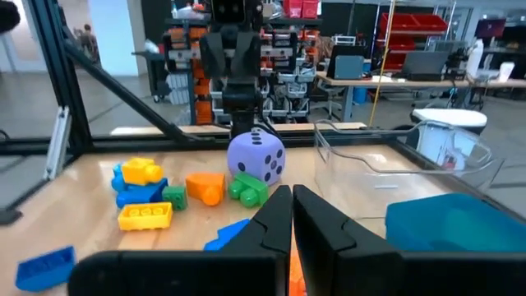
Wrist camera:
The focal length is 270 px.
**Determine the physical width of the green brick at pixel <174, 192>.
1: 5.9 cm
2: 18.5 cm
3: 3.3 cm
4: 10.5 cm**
3: 3.3 cm

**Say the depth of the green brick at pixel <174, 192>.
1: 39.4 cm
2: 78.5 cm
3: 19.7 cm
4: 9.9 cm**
1: 39.4 cm

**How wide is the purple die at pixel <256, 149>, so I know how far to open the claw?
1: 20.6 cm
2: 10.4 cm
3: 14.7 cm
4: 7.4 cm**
2: 10.4 cm

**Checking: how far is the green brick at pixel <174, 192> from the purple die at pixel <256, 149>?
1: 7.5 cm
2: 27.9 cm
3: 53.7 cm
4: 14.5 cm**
4: 14.5 cm

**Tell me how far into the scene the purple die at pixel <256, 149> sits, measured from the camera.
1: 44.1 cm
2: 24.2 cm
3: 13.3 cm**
1: 44.1 cm

